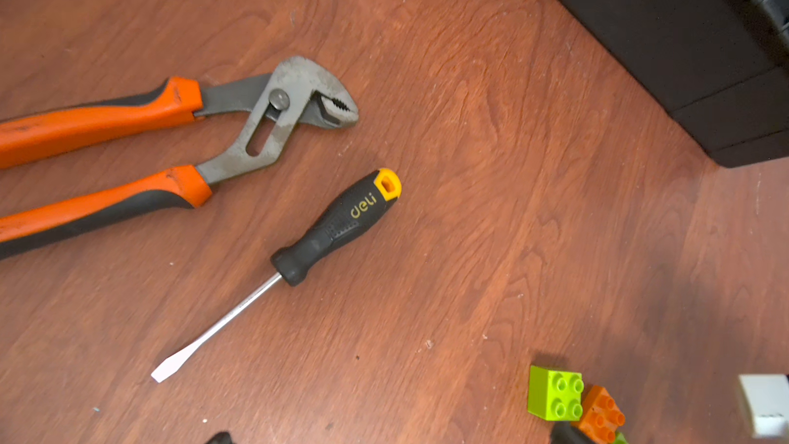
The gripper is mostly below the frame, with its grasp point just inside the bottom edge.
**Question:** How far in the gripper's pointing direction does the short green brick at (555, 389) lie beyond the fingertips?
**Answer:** 10.7cm

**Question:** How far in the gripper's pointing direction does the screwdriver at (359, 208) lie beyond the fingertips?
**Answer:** 12.1cm

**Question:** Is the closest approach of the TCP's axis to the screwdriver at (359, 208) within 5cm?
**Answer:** Yes

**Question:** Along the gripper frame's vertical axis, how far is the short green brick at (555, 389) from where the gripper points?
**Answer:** 10.4cm down

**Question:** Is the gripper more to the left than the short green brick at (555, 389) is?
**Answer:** Yes

